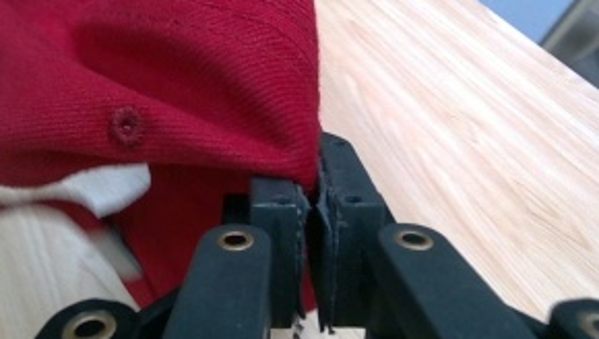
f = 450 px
Query: Guess how far the spot at pixel column 471, row 234 is from the lens. (Unit: millimetres)
Result: 292
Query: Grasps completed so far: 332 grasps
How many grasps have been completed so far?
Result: 332 grasps
Query: Could you estimate how far the spot at pixel column 308, row 232 is from the camera? (Unit: millimetres)
Result: 94
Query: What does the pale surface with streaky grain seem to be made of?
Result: Wood or wood-look laminate
Query: Based on this photo, what's the distance between the spot at pixel column 308, row 232 and the spot at pixel column 471, row 234? (Unit: millimetres)
Result: 226
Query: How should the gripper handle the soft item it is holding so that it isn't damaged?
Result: Pinch it gently and lift it slowly so that it doesn't snag or tear.
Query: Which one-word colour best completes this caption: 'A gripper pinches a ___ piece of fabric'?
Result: Red
